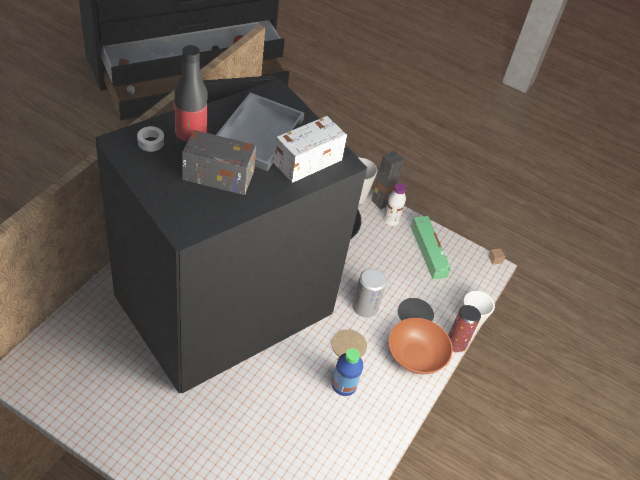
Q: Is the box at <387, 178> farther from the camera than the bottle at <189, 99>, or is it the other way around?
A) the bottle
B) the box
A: B)
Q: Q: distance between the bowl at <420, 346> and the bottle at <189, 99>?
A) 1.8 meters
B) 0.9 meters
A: B)
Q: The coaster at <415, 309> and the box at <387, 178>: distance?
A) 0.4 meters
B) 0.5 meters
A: A)
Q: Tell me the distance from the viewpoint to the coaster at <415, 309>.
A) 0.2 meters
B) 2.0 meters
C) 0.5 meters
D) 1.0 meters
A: B)
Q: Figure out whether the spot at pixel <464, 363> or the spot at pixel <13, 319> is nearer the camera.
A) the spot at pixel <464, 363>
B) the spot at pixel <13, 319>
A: B)
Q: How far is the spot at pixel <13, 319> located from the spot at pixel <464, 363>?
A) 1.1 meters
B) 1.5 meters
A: B)
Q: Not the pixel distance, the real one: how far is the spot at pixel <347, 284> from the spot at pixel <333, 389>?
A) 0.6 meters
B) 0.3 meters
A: B)
